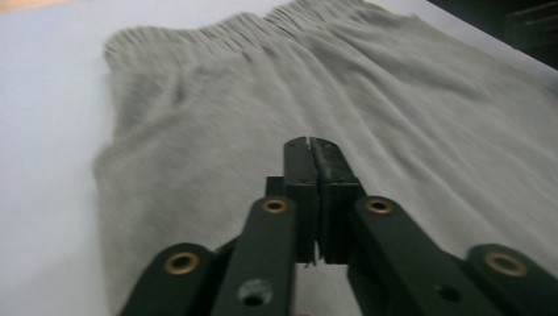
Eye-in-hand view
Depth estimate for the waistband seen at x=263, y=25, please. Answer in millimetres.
About 283 mm

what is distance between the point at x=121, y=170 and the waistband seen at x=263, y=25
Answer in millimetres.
About 199 mm

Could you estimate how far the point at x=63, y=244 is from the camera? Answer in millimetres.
About 135 mm

